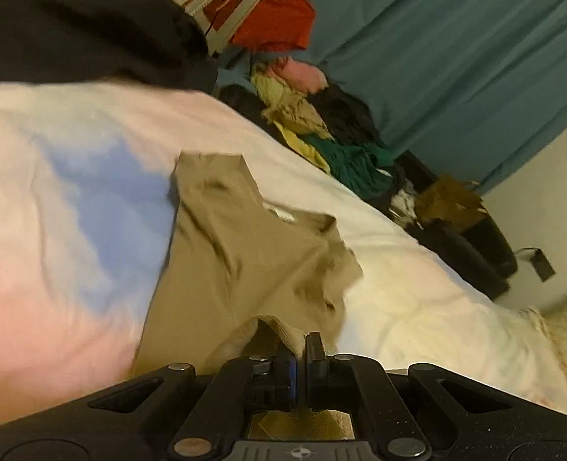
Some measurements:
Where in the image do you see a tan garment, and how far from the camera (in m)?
column 244, row 251, 0.402 m

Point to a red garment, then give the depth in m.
column 279, row 18, 1.082 m

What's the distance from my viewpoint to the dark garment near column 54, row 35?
That's 0.340 m.

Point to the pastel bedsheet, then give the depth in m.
column 5, row 187, 0.271 m

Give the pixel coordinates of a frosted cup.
This image doesn't seem to have a frosted cup in it.

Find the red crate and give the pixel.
I can't answer that: there isn't a red crate in the photo.

